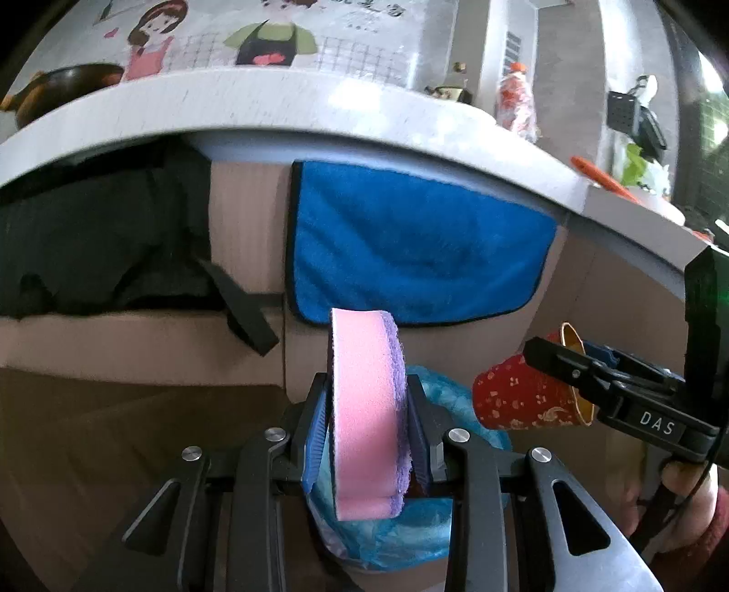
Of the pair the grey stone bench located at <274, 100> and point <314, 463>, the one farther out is the grey stone bench located at <274, 100>.
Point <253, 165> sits 20.2 cm from the camera.
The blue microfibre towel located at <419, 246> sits 27.5 cm from the camera.
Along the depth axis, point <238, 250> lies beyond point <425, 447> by 16.8 cm.
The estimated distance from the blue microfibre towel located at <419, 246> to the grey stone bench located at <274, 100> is 19.2 cm.
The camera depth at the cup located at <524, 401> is 17.6 cm.
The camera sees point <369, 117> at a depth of 18.7 cm.
